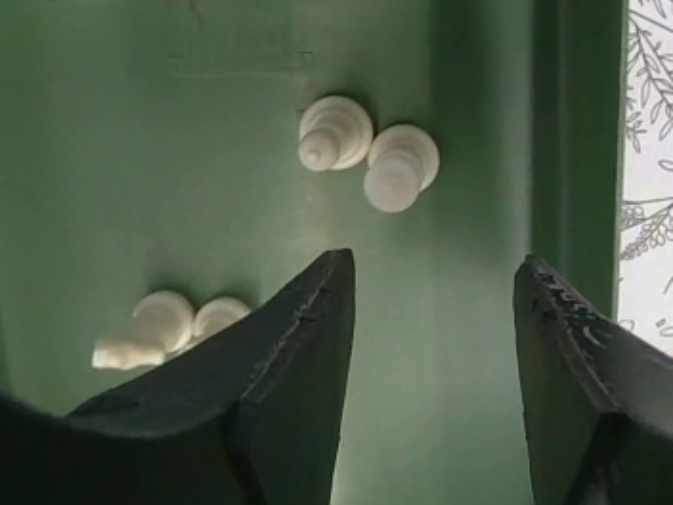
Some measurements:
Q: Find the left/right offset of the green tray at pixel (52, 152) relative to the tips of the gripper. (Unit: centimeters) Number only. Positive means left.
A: +10.9
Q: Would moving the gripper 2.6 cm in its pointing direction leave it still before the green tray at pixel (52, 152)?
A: Yes
